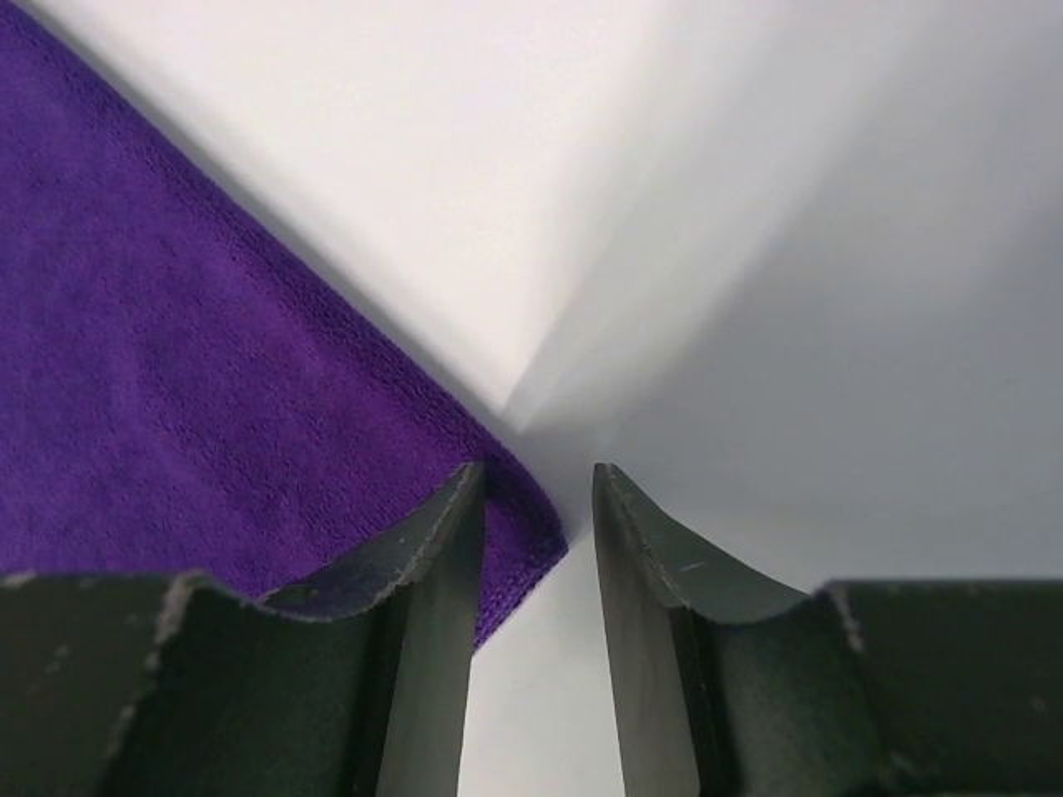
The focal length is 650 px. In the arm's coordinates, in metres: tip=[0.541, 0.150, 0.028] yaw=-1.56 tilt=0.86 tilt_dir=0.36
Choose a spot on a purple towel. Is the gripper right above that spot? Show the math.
Purple towel: pixel (205, 414)
Spot straight below the gripper: (552, 466)
Gap right in the picture ≈ -0.104 m
Gap up in the picture ≈ 0.011 m
Picture right, in the arm's axes = (cos(yaw), sin(yaw)) = (cos(-1.56), sin(-1.56)) = (0.011, -1.000)
Picture up, in the arm's axes = (-sin(yaw), cos(yaw)) = (1.000, 0.011)
Move = gap right × picture right + gap up × picture up = -0.104 × (0.011, -1.000) + 0.011 × (1.000, 0.011) = (0.010, 0.104) m
Target = tip + move = (0.541, 0.150) + (0.010, 0.104) = (0.551, 0.254) m
Length of the move = √(0.010² + 0.104²) = 0.104 m
Lined up (within 0.02 m)? 0.104 ≥ 0.02, so no
